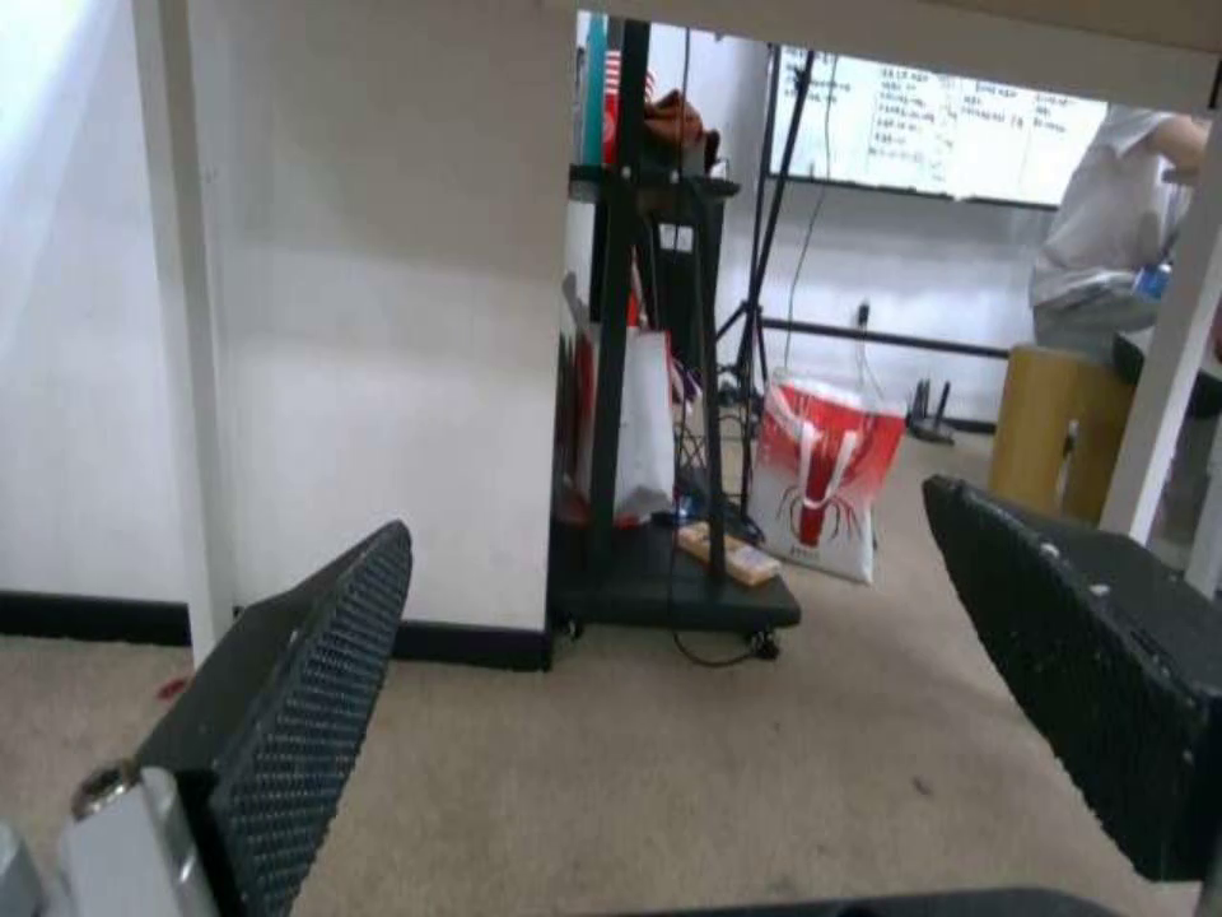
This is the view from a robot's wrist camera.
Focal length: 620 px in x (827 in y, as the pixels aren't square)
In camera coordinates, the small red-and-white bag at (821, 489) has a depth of 4.4 feet.
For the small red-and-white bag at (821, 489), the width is 0.9 feet.
